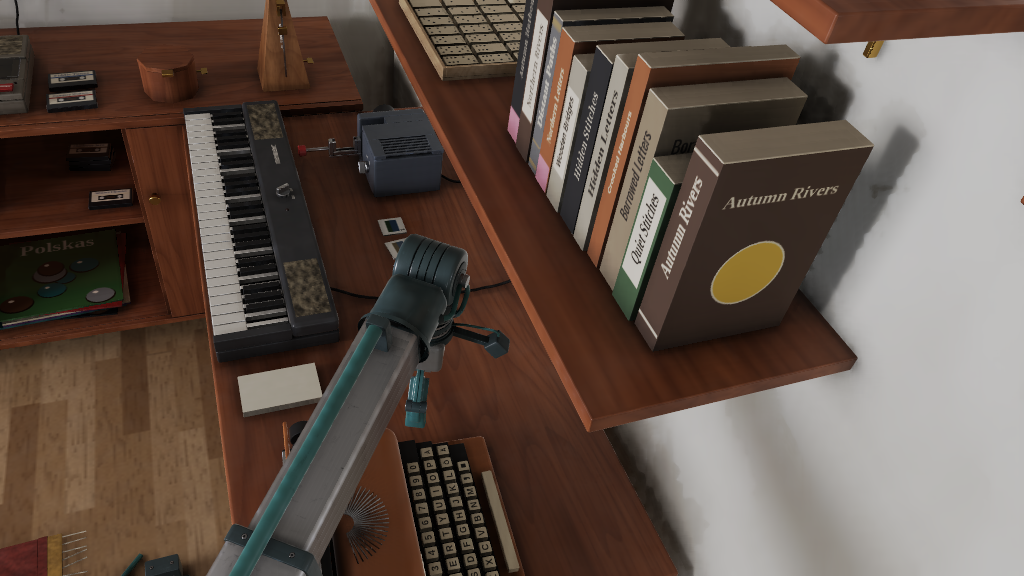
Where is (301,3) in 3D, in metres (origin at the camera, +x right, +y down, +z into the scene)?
(-0.598, -0.809, 2.217)

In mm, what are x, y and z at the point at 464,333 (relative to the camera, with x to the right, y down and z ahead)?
(-59, 56, 968)

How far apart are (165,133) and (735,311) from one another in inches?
58.89

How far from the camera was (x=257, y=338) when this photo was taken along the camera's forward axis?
4.269 ft

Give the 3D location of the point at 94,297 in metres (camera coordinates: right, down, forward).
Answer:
(-1.150, 0.026, 2.148)

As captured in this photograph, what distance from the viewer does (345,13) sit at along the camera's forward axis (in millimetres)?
2281

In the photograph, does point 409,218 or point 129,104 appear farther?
point 129,104

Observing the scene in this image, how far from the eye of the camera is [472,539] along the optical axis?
1.101 m

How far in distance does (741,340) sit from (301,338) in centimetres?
81.4

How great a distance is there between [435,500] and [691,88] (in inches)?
27.33

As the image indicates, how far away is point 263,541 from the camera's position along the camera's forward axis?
638mm

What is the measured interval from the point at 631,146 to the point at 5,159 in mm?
1952

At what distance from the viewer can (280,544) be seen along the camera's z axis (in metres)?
0.669

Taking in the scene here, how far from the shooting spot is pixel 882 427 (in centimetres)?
77.0

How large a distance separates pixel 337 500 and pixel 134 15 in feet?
6.080

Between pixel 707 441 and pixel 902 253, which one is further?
pixel 707 441

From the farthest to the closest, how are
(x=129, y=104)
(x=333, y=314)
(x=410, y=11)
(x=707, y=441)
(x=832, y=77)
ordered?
(x=129, y=104)
(x=333, y=314)
(x=410, y=11)
(x=707, y=441)
(x=832, y=77)

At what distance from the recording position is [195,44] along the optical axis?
6.598 ft

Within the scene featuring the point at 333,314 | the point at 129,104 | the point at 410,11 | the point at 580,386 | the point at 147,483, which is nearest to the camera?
the point at 580,386

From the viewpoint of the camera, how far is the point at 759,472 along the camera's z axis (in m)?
0.973

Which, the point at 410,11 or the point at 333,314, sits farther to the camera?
the point at 333,314

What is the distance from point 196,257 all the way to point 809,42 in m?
1.714

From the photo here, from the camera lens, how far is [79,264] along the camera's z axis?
2.229 metres
